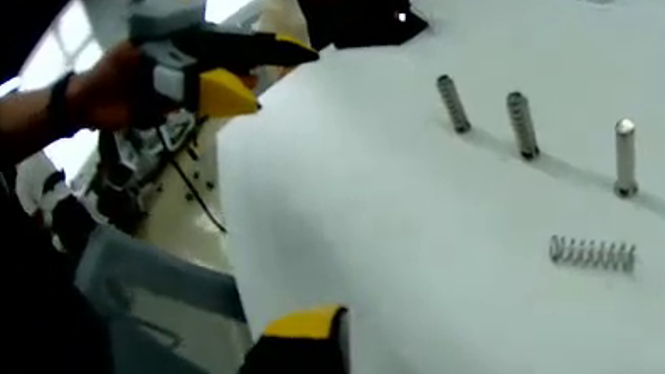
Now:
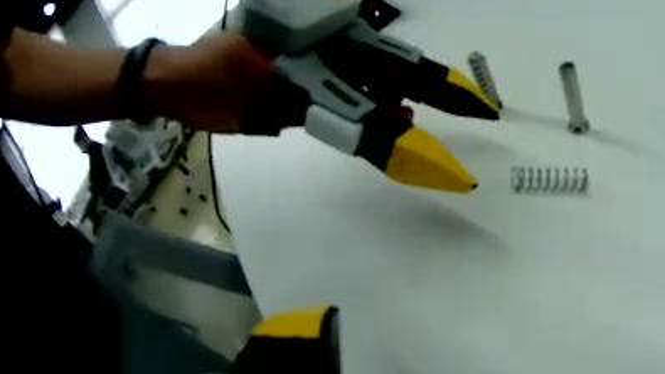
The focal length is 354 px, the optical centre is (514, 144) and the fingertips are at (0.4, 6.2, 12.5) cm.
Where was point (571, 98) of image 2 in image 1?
[624, 161]
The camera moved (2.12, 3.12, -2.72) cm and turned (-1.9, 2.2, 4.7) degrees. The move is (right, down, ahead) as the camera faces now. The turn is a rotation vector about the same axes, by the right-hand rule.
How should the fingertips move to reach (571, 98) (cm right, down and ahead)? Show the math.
Match in image 1: (624, 161)
Lens distortion: small
Corrected for the turn = (624, 161) rotated by (1.9, -2.2, -4.7) degrees = (610, 141)
Shift in y = 141 - 98 = 43 px
Pixels from centre = 141 - 144 = -3 px
Depth = (focal length * move down - pixels from centre * move ahead) / shift = (354 * 3.12 - (-3) * (-2.72)) / 43 = (1104.48 - 8.16) / 43 = 1096.32 / 43 = 25.5 cm
Right of the camera ~ 4.2 cm
Down from the camera ~ -3.4 cm
From the fingertips = (right, down, depth) - fingertips = (4.2, -3.4, 25.5) - (0.4, 6.2, 12.5) = (3.8, -9.6, 13.0) cm
Between the fingers? no
